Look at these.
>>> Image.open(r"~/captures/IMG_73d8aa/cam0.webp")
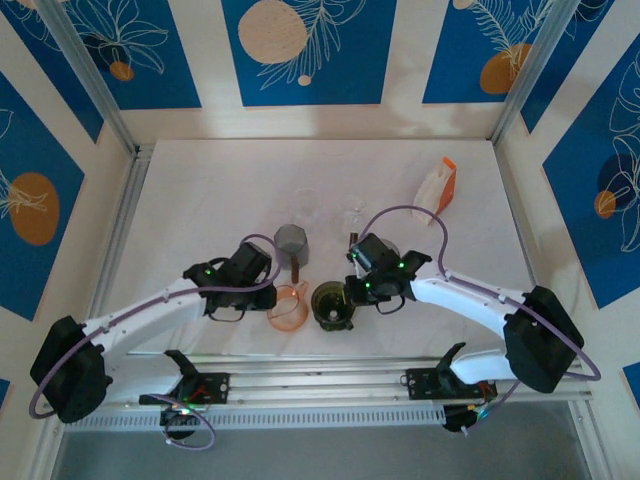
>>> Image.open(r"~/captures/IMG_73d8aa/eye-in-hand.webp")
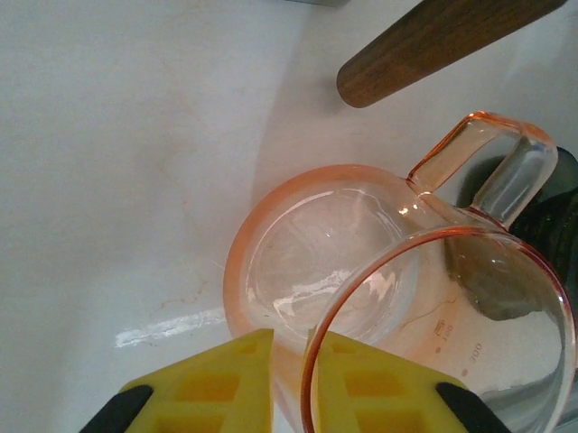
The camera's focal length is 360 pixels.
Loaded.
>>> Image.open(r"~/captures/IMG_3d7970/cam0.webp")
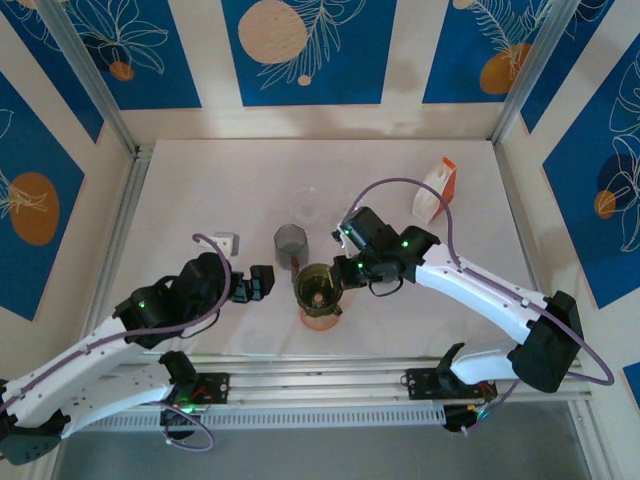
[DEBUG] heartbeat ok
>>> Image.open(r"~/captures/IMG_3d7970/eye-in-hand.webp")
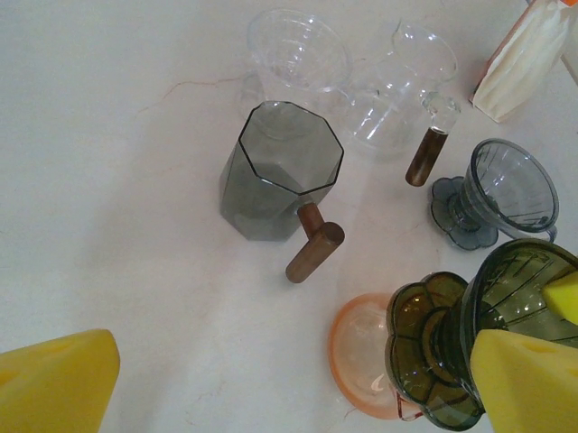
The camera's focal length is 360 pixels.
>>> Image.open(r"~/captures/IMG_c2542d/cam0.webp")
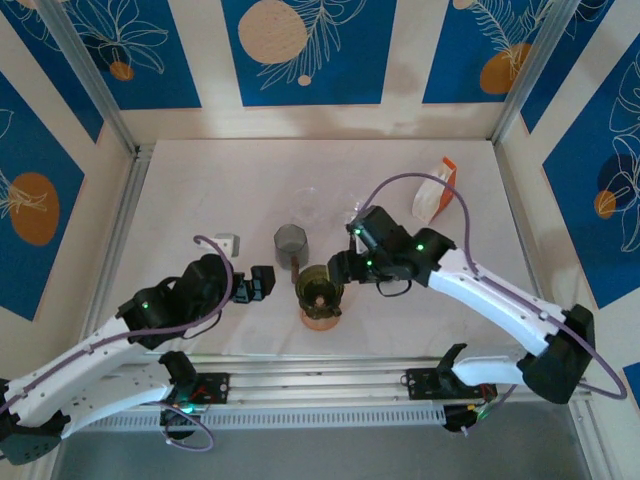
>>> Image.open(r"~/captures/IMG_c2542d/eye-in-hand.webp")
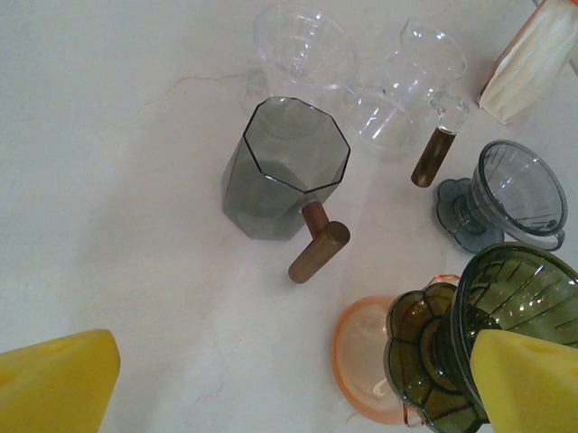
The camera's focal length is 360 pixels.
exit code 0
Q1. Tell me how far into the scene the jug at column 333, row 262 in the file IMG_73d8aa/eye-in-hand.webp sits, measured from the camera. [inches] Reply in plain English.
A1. From the lens, the jug at column 333, row 262 in the file IMG_73d8aa/eye-in-hand.webp is about 6.6 in away.

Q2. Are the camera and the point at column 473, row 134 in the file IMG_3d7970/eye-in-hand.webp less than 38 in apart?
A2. yes

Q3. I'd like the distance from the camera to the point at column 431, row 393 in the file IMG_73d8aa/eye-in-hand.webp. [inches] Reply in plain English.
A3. As far as I can tell, the point at column 431, row 393 in the file IMG_73d8aa/eye-in-hand.webp is 2.4 in from the camera.

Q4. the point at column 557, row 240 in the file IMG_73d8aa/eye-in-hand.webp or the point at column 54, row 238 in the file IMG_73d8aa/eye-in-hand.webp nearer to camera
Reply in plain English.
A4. Of the point at column 557, row 240 in the file IMG_73d8aa/eye-in-hand.webp and the point at column 54, row 238 in the file IMG_73d8aa/eye-in-hand.webp, the one in front from the camera's view is the point at column 54, row 238 in the file IMG_73d8aa/eye-in-hand.webp.

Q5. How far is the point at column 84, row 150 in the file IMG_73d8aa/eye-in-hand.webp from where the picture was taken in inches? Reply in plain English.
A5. The distance from the camera to the point at column 84, row 150 in the file IMG_73d8aa/eye-in-hand.webp is 5.3 in.

